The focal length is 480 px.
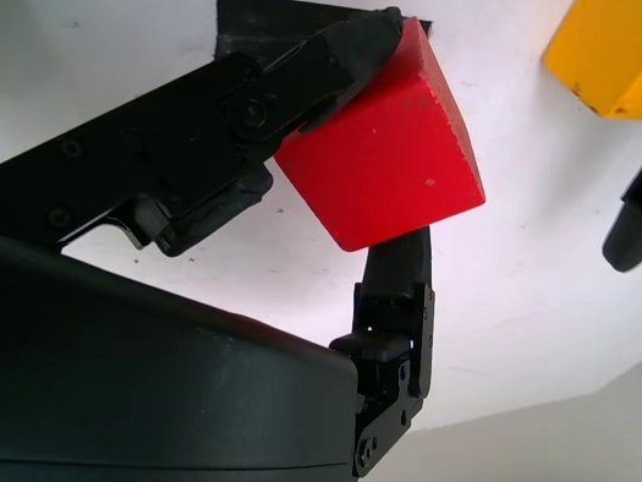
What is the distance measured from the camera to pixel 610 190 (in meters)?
0.326

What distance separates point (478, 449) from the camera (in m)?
1.047

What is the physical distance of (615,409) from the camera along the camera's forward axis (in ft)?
3.841

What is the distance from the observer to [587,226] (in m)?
0.359

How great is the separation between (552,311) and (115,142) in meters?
0.485

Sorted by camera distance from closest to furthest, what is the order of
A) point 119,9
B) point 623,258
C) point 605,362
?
point 119,9, point 623,258, point 605,362

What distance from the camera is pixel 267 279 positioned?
0.971 ft

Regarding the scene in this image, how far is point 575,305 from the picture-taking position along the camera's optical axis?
1.580 feet

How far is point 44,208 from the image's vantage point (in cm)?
7.2

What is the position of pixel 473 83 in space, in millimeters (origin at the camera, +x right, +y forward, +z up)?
(70, 219, 72)

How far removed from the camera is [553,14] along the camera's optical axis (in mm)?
201

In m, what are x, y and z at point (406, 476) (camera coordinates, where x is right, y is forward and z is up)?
(0.174, 0.977, -0.479)

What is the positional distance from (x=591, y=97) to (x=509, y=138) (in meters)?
0.064

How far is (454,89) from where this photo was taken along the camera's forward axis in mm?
219

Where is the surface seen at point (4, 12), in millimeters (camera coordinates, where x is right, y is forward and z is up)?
(-97, 145, 70)

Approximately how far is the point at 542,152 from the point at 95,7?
23.3cm

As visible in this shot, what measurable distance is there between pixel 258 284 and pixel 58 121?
0.152 m

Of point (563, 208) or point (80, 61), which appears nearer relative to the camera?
point (80, 61)

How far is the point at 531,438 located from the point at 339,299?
38.05 inches

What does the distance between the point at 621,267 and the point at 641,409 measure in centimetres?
120.7

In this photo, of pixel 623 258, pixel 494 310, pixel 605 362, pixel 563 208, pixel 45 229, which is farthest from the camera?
pixel 605 362

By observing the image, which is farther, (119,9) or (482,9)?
(482,9)

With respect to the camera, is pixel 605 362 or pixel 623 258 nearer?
pixel 623 258
